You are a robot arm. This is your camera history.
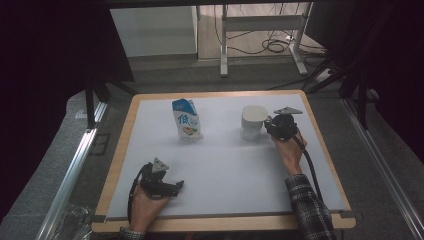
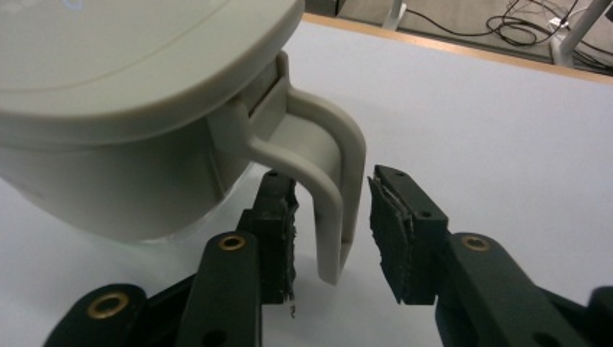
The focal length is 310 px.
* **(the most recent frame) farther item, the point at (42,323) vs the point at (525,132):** point at (525,132)
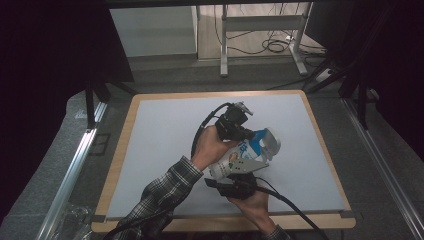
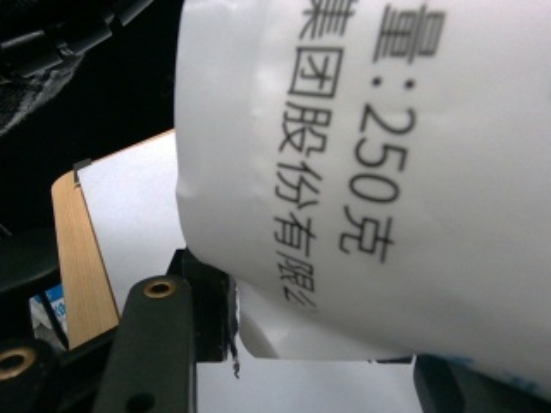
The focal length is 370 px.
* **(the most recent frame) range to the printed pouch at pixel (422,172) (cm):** 5.1
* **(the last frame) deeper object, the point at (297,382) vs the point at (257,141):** point at (297,382)
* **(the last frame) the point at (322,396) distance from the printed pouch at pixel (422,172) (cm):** 15.0
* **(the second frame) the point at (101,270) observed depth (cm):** 14.5
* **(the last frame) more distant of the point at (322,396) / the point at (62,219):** point at (62,219)
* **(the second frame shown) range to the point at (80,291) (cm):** 14.0
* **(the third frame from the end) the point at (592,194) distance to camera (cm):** 17.4
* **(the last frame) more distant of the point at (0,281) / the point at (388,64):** point at (0,281)
